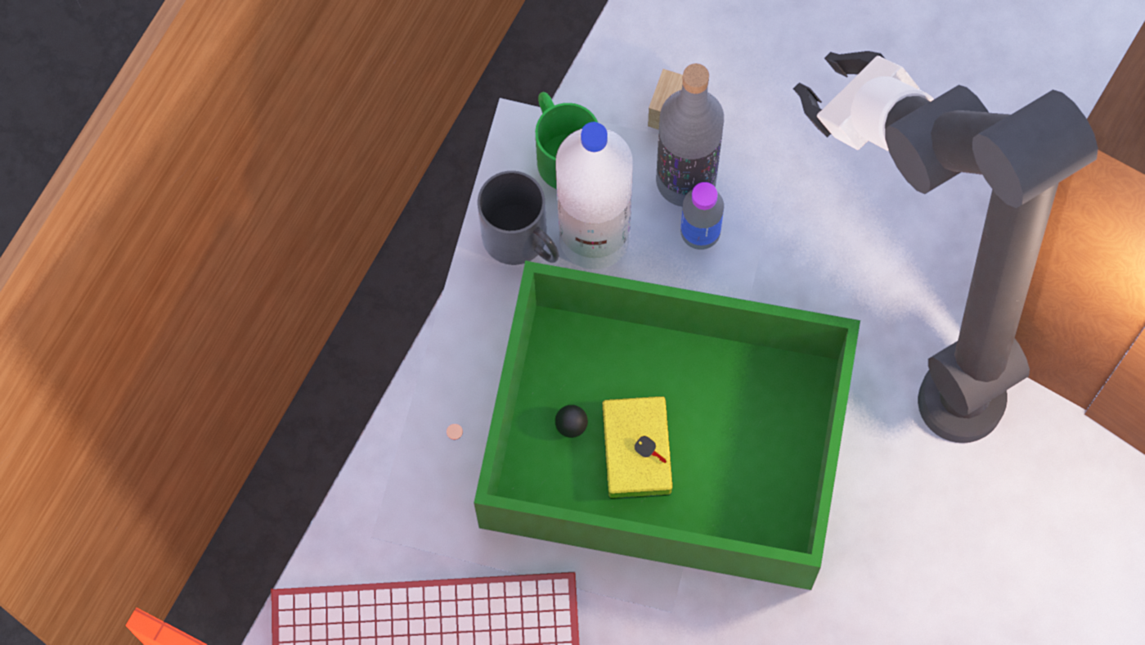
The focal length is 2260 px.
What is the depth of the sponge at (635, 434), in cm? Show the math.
Actual span ≈ 11.9 cm
Endpoints: (633, 399), (640, 497)
Apparent span = sqrt((640 - 633)^2 + (497 - 399)^2) = 98 px
Distance = focal length * actual span / apparent span = 2260 * 11.9 / 98 = 274.4 cm
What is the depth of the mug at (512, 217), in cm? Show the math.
Actual span ≈ 11.7 cm
Endpoints: (501, 172), (524, 263)
Apparent span = sqrt((524 - 501)^2 + (263 - 172)^2) = 94 px
Distance = focal length * actual span / apparent span = 2260 * 11.7 / 94 = 281.3 cm
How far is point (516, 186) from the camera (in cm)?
276.1
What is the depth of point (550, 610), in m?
2.641
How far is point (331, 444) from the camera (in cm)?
356.8
